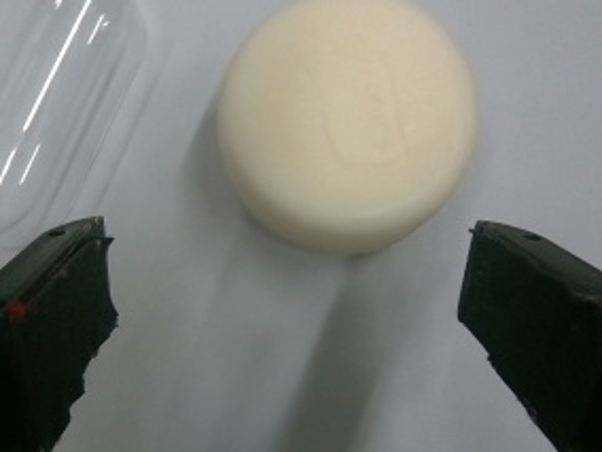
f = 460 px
From this vantage point, how far off is the bar at pixel (346, 122)?

approximately 4.3 inches

Can you tell if pixel (403, 11) is closer to the camera than pixel (456, 9)?

yep

I wonder if pixel (323, 126) is further away from the camera than pixel (266, 383).

nope

Tell me the distance between the camera and pixel (213, 5).

approximately 6.0 inches

What is the depth value of pixel (590, 68)?

approximately 6.1 inches

How far back from the lens is pixel (229, 349)?

approximately 5.4 inches

